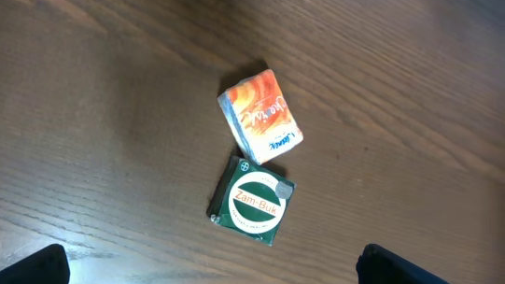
Quick one: is the green square packet under 1 inch wide? Answer yes or no. Answer: no
